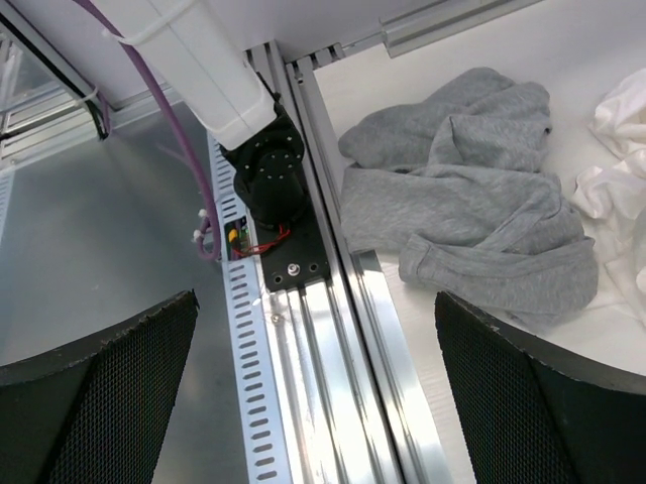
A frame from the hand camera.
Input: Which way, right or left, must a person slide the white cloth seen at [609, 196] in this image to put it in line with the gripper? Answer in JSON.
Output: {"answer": "left"}
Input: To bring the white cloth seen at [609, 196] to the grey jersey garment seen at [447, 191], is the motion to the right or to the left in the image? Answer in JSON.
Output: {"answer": "left"}
